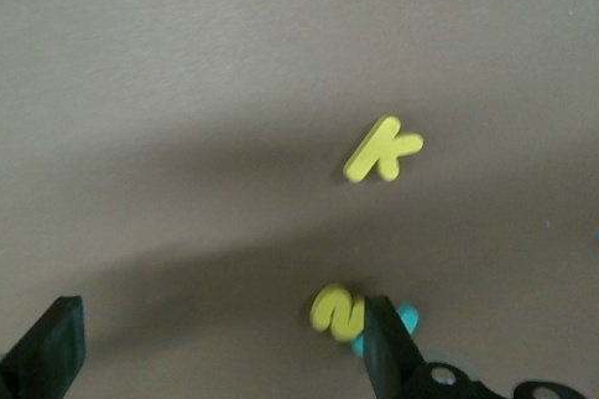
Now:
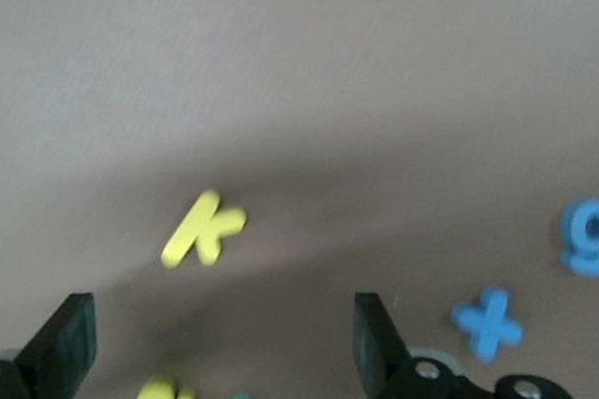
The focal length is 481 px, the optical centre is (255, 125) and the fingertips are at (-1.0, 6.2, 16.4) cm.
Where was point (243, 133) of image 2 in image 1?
[421, 62]
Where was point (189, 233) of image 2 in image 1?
[373, 152]
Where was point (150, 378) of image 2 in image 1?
[328, 285]
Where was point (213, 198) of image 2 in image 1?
[395, 121]
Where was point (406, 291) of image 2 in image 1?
[557, 216]
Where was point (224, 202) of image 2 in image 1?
[403, 126]
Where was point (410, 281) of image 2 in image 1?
[561, 207]
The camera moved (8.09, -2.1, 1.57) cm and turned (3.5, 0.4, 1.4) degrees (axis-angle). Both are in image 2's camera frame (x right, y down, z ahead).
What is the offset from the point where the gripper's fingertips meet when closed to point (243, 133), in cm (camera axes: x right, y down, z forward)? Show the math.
In image 1: (421, 62)
Lens distortion: small
With the camera's turn undone = (421, 62) rotated by (-3.5, -0.4, -1.4) degrees = (415, 88)
Disparity in x = 415 - 243 = 172 px
Pixels from centre = 415 - 255 = 160 px
Depth = (focal length * move right - pixels from centre * move ahead) / disparity = (481 * 8.09 - 160 * 1.57) / 172 = (3891.29 - 251.2) / 172 = 3640.09 / 172 = 21.2 cm
Right of the camera = (x - centre x) * depth / focal length = (243 - 255) * 21.2 / 481 = -0.5 cm
Down from the camera = (y - centre y) * depth / focal length = (133 - 125) * 21.2 / 481 = 0.4 cm
From the fingertips = (right, down, depth) - fingertips = (-0.5, 0.4, 21.2) - (-1.0, 6.2, 16.4) = (0.5, -5.8, 4.8) cm
Is that point where the fingertips would close? no
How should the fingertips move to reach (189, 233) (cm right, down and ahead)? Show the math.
In image 1: (373, 152)
Lens distortion: small
With the camera's turn undone = (373, 152) rotated by (-3.5, -0.4, -1.4) degrees = (371, 179)
Disparity in x = 371 - 189 = 182 px
Pixels from centre = 371 - 255 = 116 px
Depth = (focal length * move right - pixels from centre * move ahead) / disparity = (481 * 8.09 - 116 * 1.57) / 182 = (3891.29 - 182.12) / 182 = 3709.17 / 182 = 20.4 cm
Right of the camera = (x - centre x) * depth / focal length = (189 - 255) * 20.4 / 481 = -2.8 cm
Down from the camera = (y - centre y) * depth / focal length = (233 - 125) * 20.4 / 481 = 4.6 cm
From the fingertips = (right, down, depth) - fingertips = (-2.8, 4.6, 20.4) - (-1.0, 6.2, 16.4) = (-1.8, -1.6, 4.0) cm
Is that point where the fingertips would close? no
